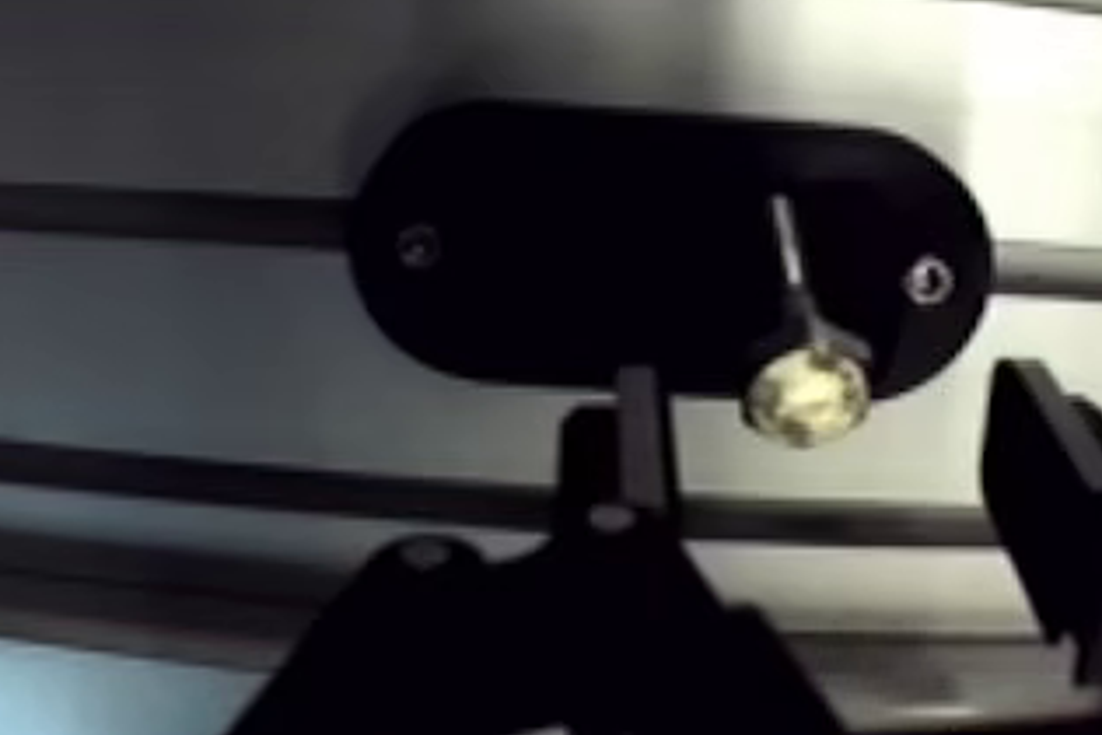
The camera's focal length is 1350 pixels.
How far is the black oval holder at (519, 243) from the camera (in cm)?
21.9
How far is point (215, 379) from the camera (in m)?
0.230
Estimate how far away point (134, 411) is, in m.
0.232
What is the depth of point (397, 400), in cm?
23.0
